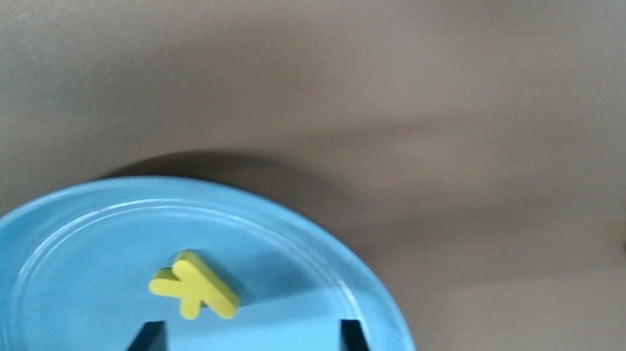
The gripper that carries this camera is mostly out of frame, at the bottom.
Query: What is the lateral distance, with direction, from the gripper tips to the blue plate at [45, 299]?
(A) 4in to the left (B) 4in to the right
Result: A
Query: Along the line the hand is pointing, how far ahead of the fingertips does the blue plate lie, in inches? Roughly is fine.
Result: 1in
